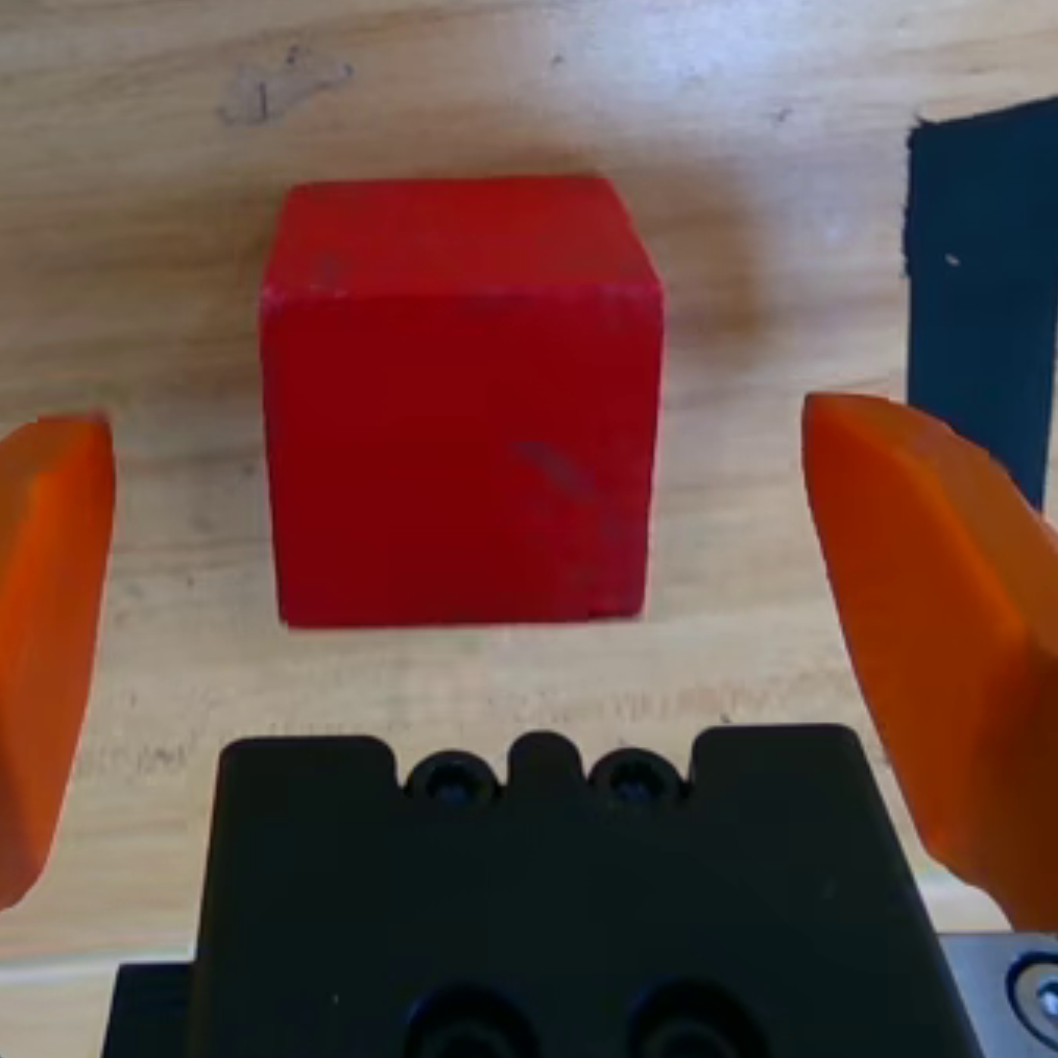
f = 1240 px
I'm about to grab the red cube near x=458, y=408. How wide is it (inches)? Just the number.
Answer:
1.5
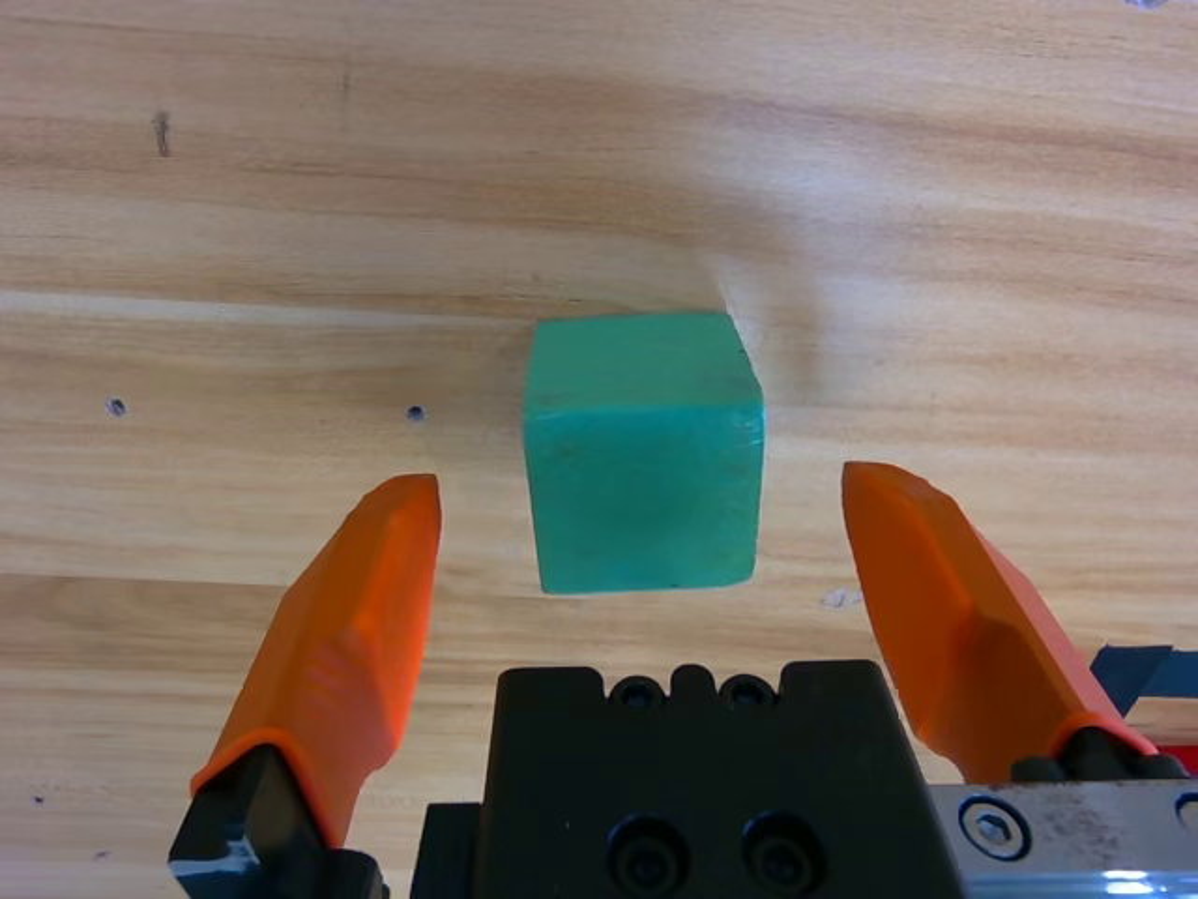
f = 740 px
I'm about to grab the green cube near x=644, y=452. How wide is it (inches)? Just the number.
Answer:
1.6
